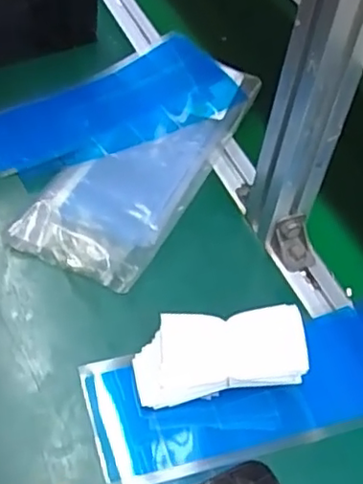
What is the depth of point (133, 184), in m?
0.591
